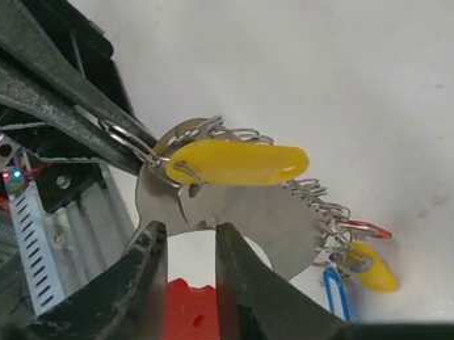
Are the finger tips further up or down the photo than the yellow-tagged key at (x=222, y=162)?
down
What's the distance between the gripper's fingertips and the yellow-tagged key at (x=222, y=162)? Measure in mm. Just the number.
22
